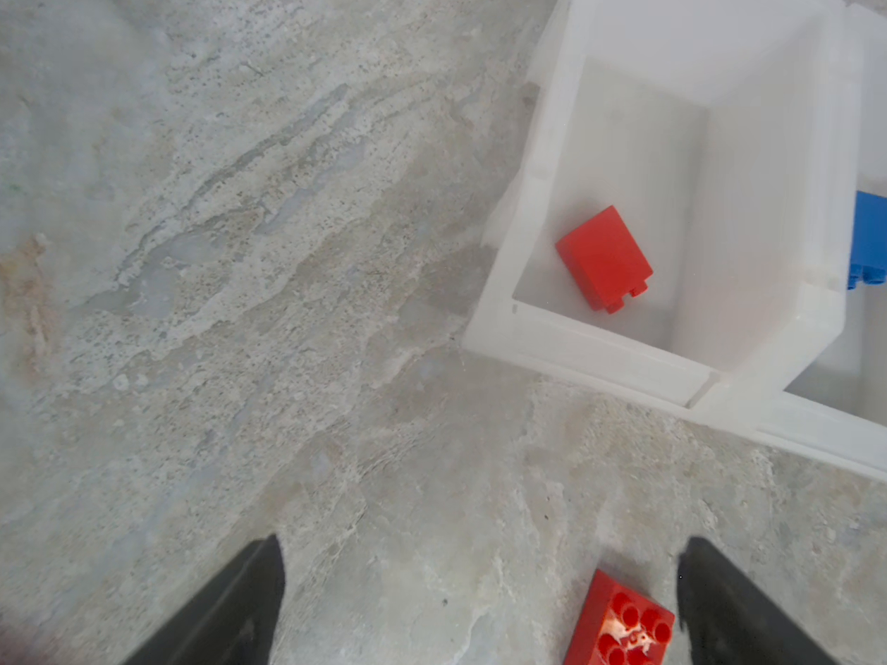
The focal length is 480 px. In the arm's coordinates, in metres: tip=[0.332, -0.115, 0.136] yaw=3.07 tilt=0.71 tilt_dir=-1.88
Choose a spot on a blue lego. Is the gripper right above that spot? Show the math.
Blue lego: at (873, 268)
Where the gripper would land: (417, 477)
Error right in the image ≈ 0.229 m
Error up in the image ≈ 0.094 m
Image right, in the arm's axes = (cos(yaw), sin(yaw)) = (cos(3.07), sin(3.07)) = (-0.997, 0.072)
Image up, in the arm's axes = (-sin(yaw), cos(yaw)) = (-0.072, -0.997)
Move = error right × image right + error up × image up = 0.229 × (-0.997, 0.072) + 0.094 × (-0.072, -0.997) = (-0.235, -0.077) m
New position = tip + move = (0.332, -0.115) + (-0.235, -0.077) = (0.097, -0.192) m
Length of the move = √((-0.235)² + (-0.077)²) = 0.247 m
Lined up (within 0.02 m)? 0.247 ≥ 0.02, so no
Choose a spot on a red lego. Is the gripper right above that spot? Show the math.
Red lego: at (624, 629)
Where the gripper would land: (417, 477)
Error right in the image ≈ 0.087 m
Error up in the image ≈ -0.058 m
Image right, in the arm's axes = (cos(yaw), sin(yaw)) = (cos(3.07), sin(3.07)) = (-0.997, 0.072)
Image up, in the arm's axes = (-sin(yaw), cos(yaw)) = (-0.072, -0.997)
Move = error right × image right + error up × image up = 0.087 × (-0.997, 0.072) + (-0.058) × (-0.072, -0.997) = (-0.083, 0.064) m
New position = tip + move = (0.332, -0.115) + (-0.083, 0.064) = (0.249, -0.051) m
Length of the move = √((-0.083)² + 0.064²) = 0.105 m
Lined up (within 0.02 m)? 0.105 ≥ 0.02, so no
